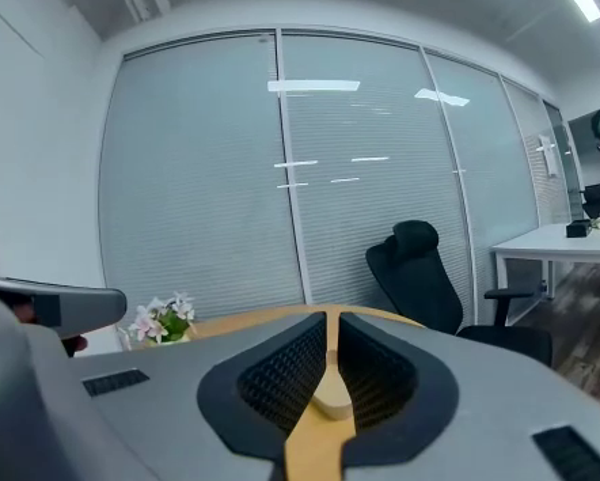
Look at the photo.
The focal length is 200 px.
### Quick sanity check: the spot at pixel (326, 170) more than 220 centimeters out from the camera?
no

### How far is the spot at pixel (386, 135) from me, looking through this camera, in cm? No need to be exact.
99 centimeters

### Would the spot at pixel (447, 325) be farther from the viewpoint than the spot at pixel (152, 205)?
no

### The spot at pixel (152, 205) and the spot at pixel (326, 170): distance, in cm? No need to be exact.
90 centimeters

